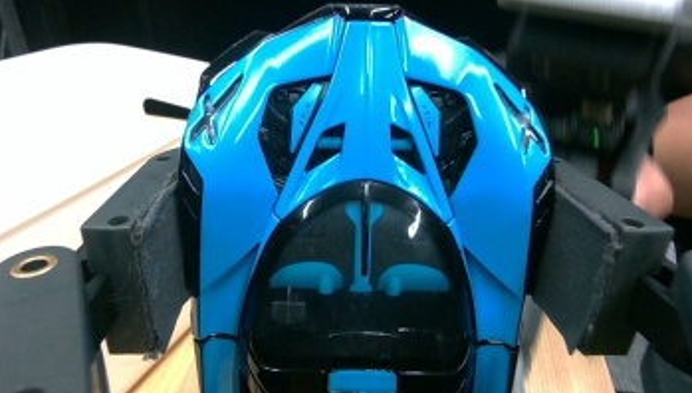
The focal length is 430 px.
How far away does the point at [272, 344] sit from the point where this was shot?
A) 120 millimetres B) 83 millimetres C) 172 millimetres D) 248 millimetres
B)
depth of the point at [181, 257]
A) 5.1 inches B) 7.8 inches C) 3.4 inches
C)
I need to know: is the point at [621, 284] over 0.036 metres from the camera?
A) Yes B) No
A)
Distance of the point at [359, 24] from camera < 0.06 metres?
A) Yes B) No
B)
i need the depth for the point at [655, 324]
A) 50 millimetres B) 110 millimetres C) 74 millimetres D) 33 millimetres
C)
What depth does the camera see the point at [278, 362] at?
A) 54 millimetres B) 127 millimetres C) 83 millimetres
C)
